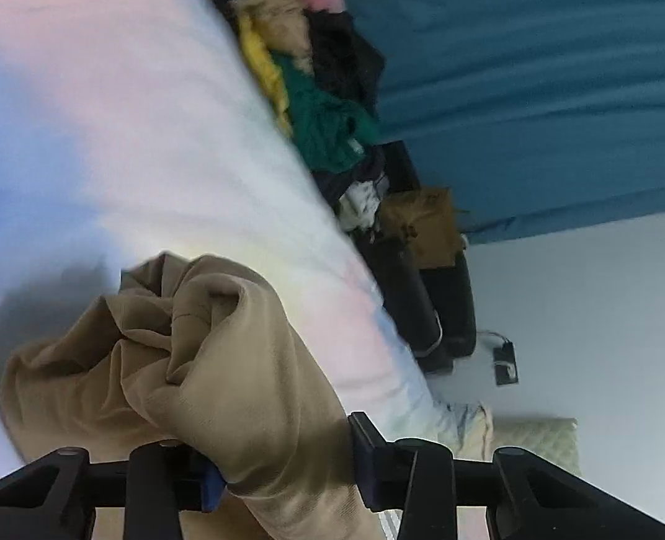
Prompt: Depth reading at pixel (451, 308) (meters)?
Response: 1.8 metres.

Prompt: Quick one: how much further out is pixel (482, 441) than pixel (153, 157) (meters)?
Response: 0.9 metres.

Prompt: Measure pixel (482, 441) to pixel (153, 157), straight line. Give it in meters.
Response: 1.3 metres.

